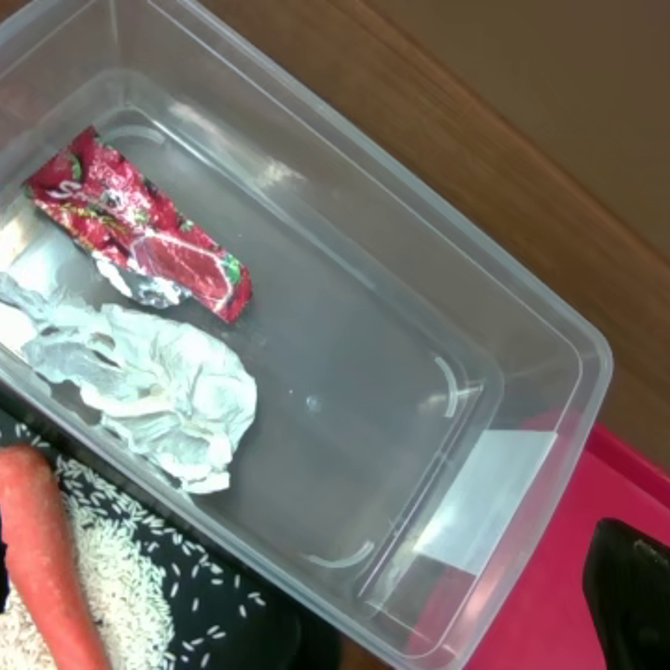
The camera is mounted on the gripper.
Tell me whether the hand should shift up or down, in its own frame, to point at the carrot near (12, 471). Down
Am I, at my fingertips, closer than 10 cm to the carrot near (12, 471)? Nope
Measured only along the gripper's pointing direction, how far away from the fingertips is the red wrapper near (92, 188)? 10.8 in
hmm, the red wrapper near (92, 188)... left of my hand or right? Left
